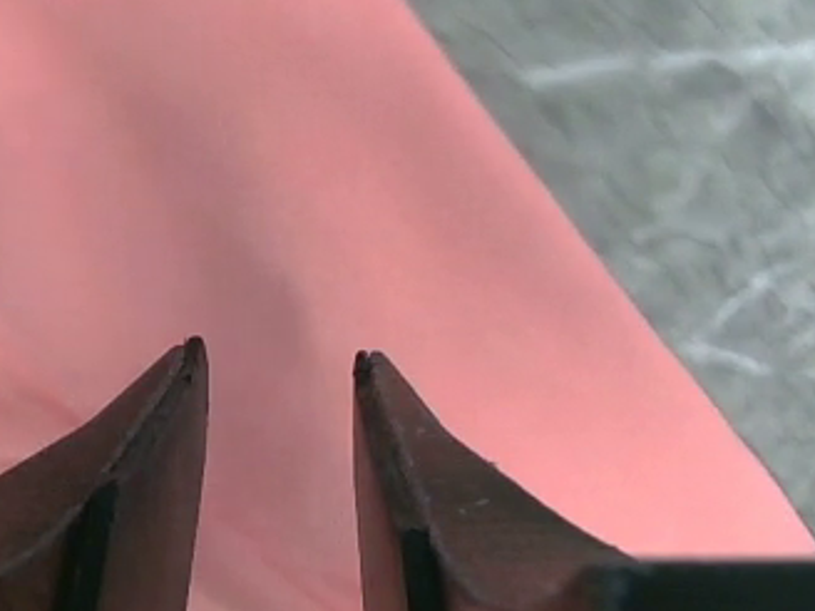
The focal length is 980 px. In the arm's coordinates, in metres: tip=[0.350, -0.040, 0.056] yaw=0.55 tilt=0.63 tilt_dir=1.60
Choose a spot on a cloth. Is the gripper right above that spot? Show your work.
Cloth: pixel (152, 117)
Spot straight below the gripper: (210, 273)
Offset right in the image ≈ -0.010 m
Offset up in the image ≈ 0.031 m
Image right, in the arm's axes = (cos(yaw), sin(yaw)) = (cos(0.55), sin(0.55)) = (0.853, 0.523)
Image up, in the arm's axes = (-sin(yaw), cos(yaw)) = (-0.523, 0.853)
Move = offset right * image right + offset up * image up = -0.010 * (0.853, 0.523) + 0.031 * (-0.523, 0.853) = (-0.025, 0.021) m
Target = tip + move = (0.350, -0.040) + (-0.025, 0.021) = (0.325, -0.019) m
Length of the move = sqrt((-0.025)^2 + 0.021^2) = 0.033 m
Lined up (within 0.02 m)? 0.033 >= 0.02, so no
